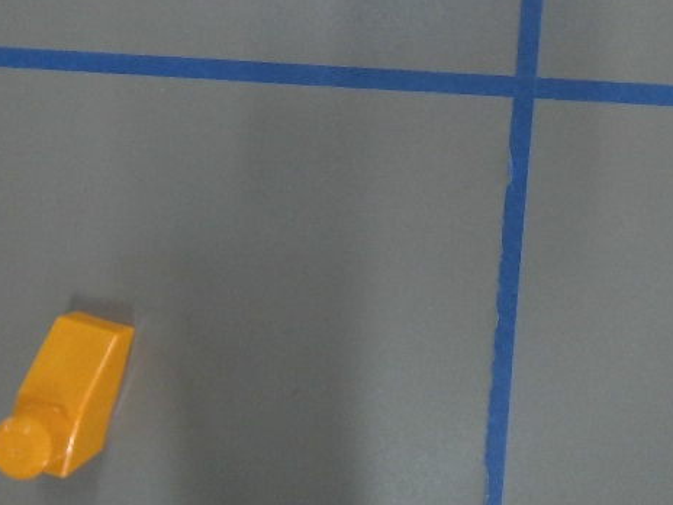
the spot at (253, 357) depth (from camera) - 331 millimetres.
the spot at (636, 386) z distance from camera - 315 millimetres.
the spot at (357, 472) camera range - 329 millimetres.
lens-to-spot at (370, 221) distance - 321 millimetres.
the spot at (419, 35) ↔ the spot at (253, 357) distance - 175 millimetres.
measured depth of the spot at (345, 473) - 330 millimetres.
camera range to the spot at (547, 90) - 310 millimetres.
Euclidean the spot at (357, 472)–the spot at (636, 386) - 138 millimetres.
